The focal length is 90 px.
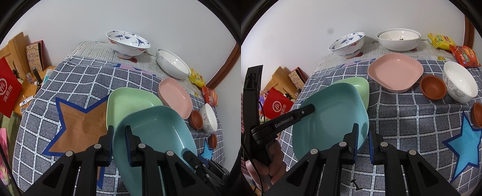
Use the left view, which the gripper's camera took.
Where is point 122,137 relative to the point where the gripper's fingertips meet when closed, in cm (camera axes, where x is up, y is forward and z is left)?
(-1.0, -0.6, -0.6)

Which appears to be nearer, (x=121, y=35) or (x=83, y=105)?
(x=83, y=105)

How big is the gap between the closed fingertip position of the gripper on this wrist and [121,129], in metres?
0.009

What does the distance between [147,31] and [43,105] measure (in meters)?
0.500

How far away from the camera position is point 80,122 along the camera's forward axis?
0.548ft

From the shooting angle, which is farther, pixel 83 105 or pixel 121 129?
pixel 83 105

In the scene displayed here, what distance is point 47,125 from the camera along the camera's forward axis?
140 millimetres

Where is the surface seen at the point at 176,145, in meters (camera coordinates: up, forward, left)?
(-0.077, 0.141, -0.110)

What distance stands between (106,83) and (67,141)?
164 mm

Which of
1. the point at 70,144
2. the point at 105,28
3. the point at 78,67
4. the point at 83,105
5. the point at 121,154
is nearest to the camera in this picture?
the point at 121,154

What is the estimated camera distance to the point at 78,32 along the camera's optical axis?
33.2cm

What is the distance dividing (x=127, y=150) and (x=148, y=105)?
0.172m

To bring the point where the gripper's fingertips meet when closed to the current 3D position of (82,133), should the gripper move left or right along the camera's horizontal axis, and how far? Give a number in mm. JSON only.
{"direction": "left", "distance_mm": 68}

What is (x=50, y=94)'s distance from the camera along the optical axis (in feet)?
0.589

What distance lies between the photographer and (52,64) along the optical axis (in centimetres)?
47.8

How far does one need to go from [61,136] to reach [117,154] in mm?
115

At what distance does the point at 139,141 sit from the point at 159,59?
36.3 centimetres

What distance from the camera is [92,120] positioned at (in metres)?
0.177

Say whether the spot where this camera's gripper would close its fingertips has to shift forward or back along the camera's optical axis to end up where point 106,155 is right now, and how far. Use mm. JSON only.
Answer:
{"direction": "back", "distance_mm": 61}

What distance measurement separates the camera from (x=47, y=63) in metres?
0.463

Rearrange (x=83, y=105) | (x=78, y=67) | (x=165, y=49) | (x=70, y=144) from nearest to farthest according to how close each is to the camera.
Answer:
(x=70, y=144), (x=83, y=105), (x=78, y=67), (x=165, y=49)

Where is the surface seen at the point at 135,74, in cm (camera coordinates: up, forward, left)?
(9.5, 27.2, -5.1)

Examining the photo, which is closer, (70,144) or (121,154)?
(121,154)

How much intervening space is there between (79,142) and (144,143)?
0.118 meters

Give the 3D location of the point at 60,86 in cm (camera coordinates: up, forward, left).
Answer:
(4.6, 20.1, 14.9)

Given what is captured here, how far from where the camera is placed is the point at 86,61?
0.278 meters

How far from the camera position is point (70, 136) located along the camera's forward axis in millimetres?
152
